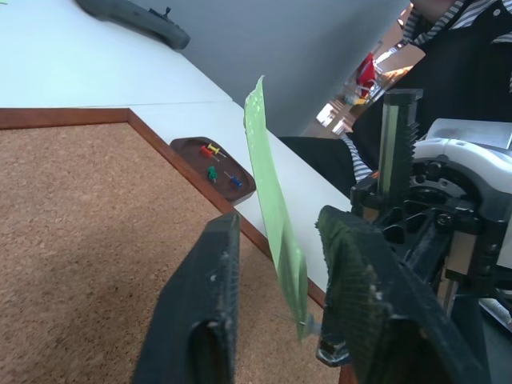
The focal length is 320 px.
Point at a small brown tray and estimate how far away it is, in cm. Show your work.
Pixel: (193, 147)
Edge pixels: (185, 137), (248, 198)
Size in the image = √((248 − 185)² + (198 − 137)²) = 88 px
True size ≈ 9.4 cm
Distance from the camera = focal length × true size / size in the image = 320 × 9.4 / 88 = 34.2 cm
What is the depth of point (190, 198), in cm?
25.8
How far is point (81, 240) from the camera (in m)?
0.17
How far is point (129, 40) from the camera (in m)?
0.51
